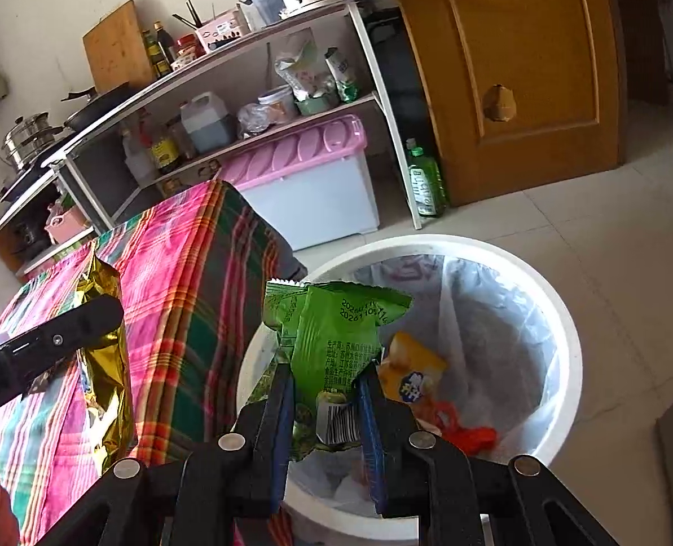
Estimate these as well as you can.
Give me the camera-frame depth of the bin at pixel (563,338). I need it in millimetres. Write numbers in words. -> One hundred eighty-six millimetres
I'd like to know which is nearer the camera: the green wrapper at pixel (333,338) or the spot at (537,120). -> The green wrapper at pixel (333,338)
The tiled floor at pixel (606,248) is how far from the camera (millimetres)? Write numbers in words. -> Seven hundred seventy-six millimetres
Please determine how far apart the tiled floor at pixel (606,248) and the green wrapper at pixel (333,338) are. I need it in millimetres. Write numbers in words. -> One thousand twenty-six millimetres
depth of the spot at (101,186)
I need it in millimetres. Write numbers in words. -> One thousand twenty-two millimetres
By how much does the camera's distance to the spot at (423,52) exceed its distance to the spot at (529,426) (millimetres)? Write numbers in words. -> Six hundred four millimetres
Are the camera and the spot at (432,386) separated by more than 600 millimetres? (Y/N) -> N
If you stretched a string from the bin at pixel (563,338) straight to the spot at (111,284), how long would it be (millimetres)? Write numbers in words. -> Two hundred sixty-six millimetres
